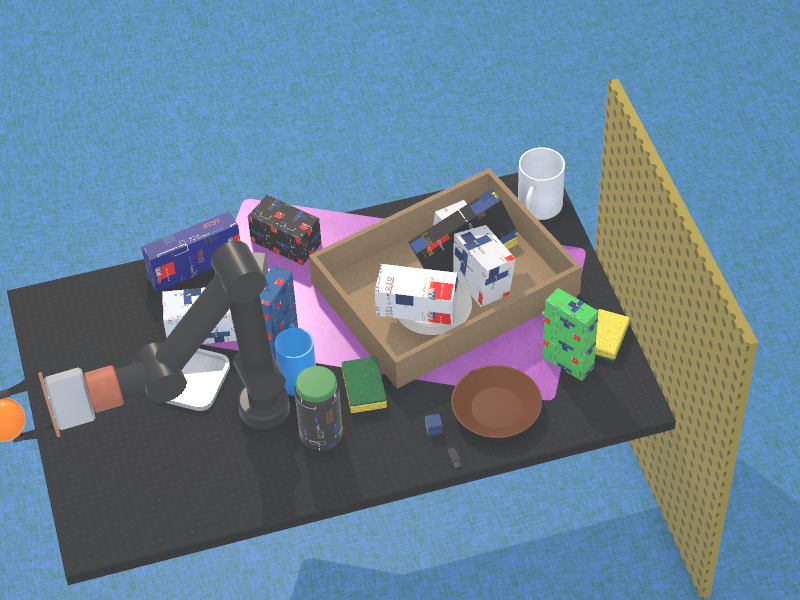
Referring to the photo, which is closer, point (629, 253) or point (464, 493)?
point (629, 253)

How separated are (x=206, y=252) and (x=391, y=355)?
440 millimetres

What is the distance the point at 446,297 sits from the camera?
335.2cm

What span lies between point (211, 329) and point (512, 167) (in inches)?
65.88

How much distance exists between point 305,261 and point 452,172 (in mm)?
1096

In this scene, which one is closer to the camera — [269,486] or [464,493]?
[269,486]

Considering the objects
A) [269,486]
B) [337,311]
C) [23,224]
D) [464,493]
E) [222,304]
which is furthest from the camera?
[23,224]

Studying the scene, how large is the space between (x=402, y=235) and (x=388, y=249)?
0.123ft

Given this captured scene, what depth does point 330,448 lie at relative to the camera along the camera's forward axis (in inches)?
129.90

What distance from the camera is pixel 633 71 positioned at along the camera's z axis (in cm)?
480.8

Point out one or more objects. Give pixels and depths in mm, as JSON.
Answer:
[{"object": "sponge", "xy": [364, 384], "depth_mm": 3354}, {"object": "box", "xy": [570, 334], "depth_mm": 3306}]

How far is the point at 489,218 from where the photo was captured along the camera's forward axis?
3.44 meters

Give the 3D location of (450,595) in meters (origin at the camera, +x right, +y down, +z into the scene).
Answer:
(0.102, 0.598, 3.841)

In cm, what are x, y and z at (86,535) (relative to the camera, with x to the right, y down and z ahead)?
(-52.8, 39.7, 319.8)

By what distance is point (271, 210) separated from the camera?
356.4cm

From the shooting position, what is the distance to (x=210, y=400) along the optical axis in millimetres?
3359

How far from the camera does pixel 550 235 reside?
3502 millimetres

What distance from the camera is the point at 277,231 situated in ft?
11.61
